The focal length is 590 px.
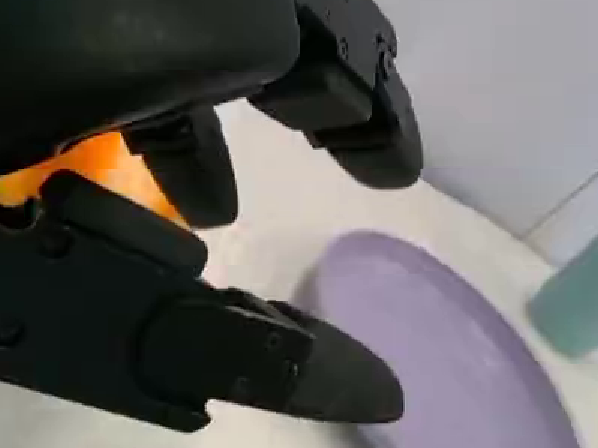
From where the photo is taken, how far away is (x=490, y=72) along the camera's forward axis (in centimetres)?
57.2

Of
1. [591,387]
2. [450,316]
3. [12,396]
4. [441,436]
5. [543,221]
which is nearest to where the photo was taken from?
[12,396]

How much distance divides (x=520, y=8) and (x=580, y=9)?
2.05 inches

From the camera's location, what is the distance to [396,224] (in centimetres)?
50.6

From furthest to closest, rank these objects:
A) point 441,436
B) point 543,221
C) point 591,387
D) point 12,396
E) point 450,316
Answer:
point 543,221
point 591,387
point 450,316
point 441,436
point 12,396

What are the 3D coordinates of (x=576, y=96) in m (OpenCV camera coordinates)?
(0.270, -0.125, 0.568)

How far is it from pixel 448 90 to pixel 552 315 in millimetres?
240

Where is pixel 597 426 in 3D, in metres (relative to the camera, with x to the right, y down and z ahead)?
(0.239, 0.163, 0.466)

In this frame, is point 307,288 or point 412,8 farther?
point 412,8

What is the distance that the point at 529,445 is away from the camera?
0.363 m

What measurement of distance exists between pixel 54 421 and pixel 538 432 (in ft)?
0.967

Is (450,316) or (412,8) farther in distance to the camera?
(412,8)

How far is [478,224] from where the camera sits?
0.621m

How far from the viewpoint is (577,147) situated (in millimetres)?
597

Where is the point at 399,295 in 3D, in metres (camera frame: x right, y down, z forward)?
(0.068, 0.049, 0.402)

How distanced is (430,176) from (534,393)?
305mm

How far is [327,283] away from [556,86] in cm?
36.0

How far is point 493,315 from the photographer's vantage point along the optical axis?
1.371ft

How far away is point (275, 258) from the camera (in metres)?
0.364

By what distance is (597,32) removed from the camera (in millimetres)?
532

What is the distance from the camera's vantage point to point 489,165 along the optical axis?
2.060 ft

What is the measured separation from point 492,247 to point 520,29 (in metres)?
0.214

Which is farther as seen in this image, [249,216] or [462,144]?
[462,144]
